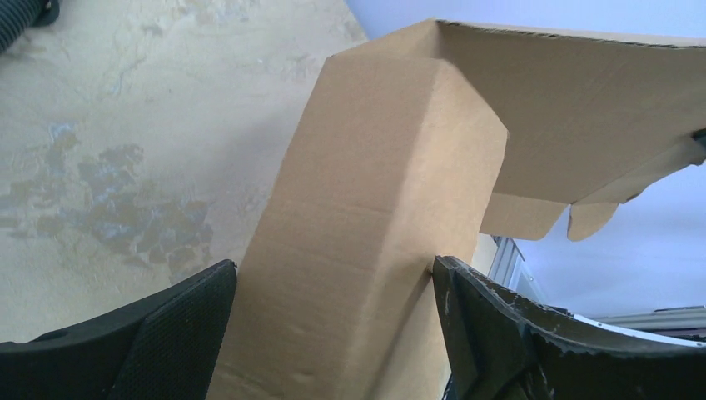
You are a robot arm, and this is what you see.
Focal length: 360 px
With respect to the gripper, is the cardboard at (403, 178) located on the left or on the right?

Hmm, right.

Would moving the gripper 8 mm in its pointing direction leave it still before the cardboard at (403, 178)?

Yes

